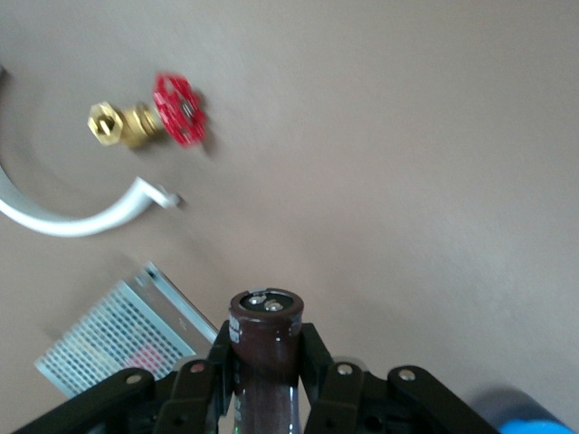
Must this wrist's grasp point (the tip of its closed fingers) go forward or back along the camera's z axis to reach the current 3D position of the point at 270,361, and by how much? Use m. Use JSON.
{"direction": "back", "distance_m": 0.035}

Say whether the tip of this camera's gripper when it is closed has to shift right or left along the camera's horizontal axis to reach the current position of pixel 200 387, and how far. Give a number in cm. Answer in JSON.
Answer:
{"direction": "left", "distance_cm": 1.7}

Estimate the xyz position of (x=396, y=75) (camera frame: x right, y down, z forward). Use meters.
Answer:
(0.079, -0.111, 0.266)

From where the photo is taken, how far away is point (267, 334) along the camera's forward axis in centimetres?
12.6

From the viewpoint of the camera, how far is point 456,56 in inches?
10.30

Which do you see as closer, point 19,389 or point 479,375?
point 479,375

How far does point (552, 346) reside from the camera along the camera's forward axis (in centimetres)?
29.6

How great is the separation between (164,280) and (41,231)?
0.381 feet

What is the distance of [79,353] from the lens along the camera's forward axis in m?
0.28

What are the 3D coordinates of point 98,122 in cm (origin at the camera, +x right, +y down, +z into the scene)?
(-13.9, -7.1, 25.0)

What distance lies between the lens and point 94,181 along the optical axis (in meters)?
0.29

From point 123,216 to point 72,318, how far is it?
120mm

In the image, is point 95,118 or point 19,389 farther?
point 19,389

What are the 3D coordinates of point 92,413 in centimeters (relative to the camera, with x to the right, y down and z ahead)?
(-5.3, 5.2, 9.3)

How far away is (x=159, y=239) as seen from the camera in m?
0.30

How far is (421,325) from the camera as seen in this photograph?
29.9 cm

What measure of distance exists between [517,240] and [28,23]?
42.5cm

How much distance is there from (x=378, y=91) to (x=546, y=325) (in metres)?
0.24

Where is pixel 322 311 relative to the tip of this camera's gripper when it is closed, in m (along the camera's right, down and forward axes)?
(0.036, 0.016, 0.137)

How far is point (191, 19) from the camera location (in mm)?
266

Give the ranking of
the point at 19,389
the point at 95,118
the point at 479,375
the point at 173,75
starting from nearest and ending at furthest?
1. the point at 95,118
2. the point at 173,75
3. the point at 479,375
4. the point at 19,389

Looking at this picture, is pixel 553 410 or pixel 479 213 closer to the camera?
pixel 479 213

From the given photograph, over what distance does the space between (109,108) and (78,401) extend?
0.21 m

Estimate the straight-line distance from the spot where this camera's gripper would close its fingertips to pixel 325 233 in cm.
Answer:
14.0

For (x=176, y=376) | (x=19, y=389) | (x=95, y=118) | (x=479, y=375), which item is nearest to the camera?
(x=176, y=376)

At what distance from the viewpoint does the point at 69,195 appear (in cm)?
29.5

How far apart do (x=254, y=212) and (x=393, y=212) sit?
0.11 meters
